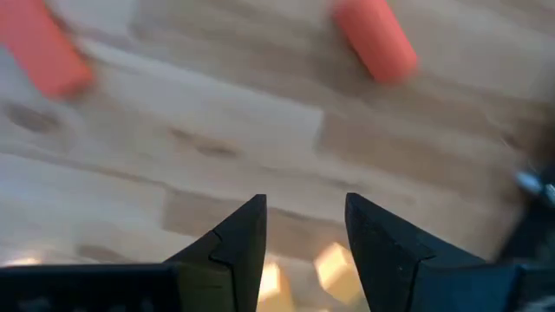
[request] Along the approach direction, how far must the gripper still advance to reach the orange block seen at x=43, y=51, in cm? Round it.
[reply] About 9 cm.
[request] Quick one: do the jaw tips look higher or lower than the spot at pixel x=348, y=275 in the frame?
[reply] In the frame, the jaw tips appear higher than the spot at pixel x=348, y=275.
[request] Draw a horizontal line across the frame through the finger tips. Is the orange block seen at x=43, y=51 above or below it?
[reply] The orange block seen at x=43, y=51 appears above the finger tips in the frame.
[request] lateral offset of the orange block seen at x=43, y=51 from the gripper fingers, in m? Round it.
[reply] 0.16 m to the left or so.
